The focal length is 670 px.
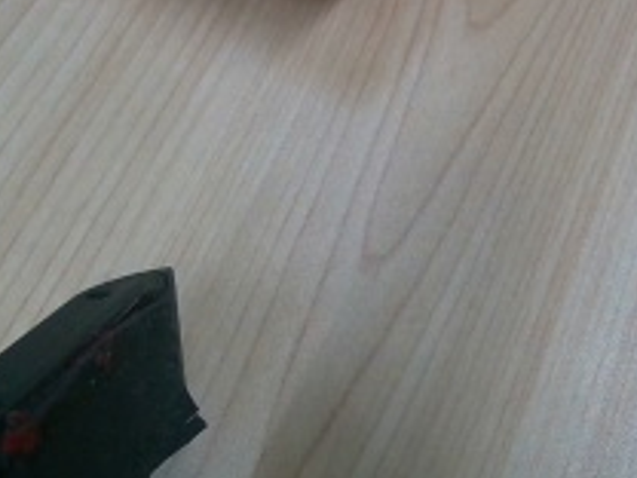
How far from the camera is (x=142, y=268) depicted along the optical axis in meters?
0.136

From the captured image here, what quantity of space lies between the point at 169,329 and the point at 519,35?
96 mm

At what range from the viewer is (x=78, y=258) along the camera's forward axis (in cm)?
14.1

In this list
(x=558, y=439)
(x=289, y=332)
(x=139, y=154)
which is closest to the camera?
(x=558, y=439)

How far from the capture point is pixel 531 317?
113 mm

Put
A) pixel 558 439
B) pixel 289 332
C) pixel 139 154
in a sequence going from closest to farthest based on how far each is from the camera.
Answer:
pixel 558 439 → pixel 289 332 → pixel 139 154

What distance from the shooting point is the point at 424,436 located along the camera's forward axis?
0.354 feet

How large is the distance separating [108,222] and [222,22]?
0.054m

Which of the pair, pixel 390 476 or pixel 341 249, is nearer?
pixel 390 476

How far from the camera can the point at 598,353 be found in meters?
0.107

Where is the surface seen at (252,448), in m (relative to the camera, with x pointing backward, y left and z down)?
(-0.114, 0.011, 0.036)

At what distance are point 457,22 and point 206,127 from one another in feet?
0.193

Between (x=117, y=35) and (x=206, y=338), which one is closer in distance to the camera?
(x=206, y=338)

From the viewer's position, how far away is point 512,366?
4.31 inches

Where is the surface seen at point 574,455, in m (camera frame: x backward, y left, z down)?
(-0.101, -0.041, 0.035)

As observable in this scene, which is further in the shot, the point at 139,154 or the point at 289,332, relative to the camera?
the point at 139,154

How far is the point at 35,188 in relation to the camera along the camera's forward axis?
152 millimetres

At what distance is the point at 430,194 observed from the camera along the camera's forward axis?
128mm

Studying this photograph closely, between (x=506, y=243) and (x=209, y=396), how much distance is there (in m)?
0.060

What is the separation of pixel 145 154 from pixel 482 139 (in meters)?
0.071

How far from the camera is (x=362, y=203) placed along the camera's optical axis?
0.131m

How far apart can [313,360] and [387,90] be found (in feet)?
0.196

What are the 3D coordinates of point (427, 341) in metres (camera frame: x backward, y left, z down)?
(-0.115, -0.019, 0.018)
